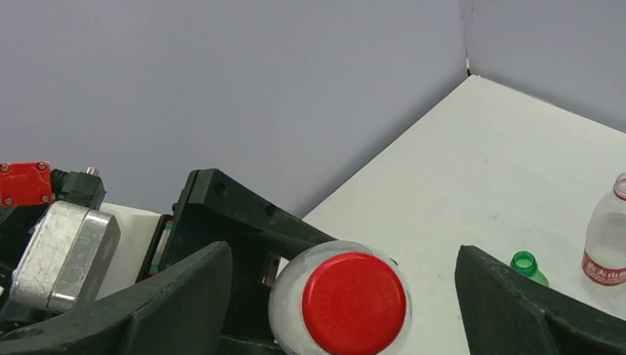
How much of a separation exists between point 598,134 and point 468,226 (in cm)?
30.1

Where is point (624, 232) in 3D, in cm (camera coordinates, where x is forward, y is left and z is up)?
(47.7, -35.8, -6.3)

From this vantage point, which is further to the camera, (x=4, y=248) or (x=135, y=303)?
(x=4, y=248)

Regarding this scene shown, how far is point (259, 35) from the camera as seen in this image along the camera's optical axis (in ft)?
2.223

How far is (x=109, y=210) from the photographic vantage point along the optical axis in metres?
0.219

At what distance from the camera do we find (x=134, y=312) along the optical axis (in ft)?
0.288

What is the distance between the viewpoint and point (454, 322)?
2.116ft

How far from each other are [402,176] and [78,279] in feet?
2.434

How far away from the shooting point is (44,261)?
18.1 cm

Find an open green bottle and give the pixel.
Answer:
(528,267)

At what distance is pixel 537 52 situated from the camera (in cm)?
80.7

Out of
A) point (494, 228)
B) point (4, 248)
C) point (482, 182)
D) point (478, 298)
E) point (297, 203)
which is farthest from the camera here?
point (297, 203)

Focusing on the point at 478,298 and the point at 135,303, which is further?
the point at 478,298

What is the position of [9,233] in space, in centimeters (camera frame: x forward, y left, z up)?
(23.5, 15.2, -2.8)

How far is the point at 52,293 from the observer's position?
177mm

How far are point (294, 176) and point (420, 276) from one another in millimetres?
296

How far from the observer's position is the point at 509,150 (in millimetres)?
819

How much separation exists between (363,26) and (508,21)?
28.4cm
